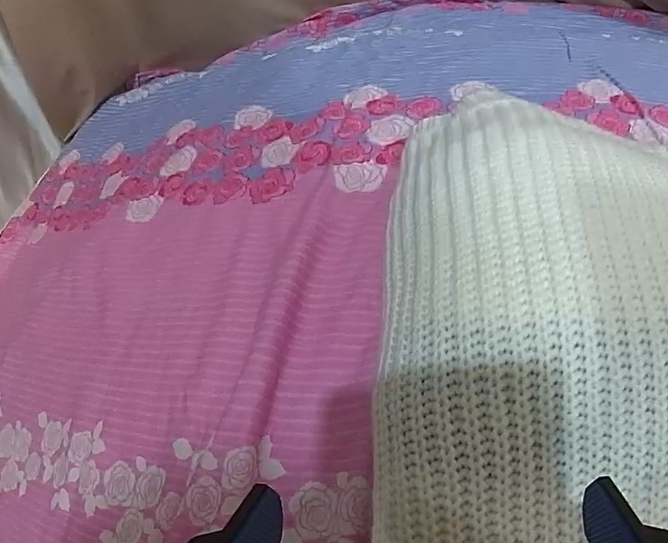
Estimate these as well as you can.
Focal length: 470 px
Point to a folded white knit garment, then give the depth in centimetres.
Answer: (615, 359), 13 cm
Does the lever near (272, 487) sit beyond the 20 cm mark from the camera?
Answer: I don't see the lever anywhere in the frame.
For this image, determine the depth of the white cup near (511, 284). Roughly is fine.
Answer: This image doesn't seem to have a white cup in it.
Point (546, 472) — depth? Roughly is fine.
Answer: 12 cm
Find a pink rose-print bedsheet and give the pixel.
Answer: (164, 336)
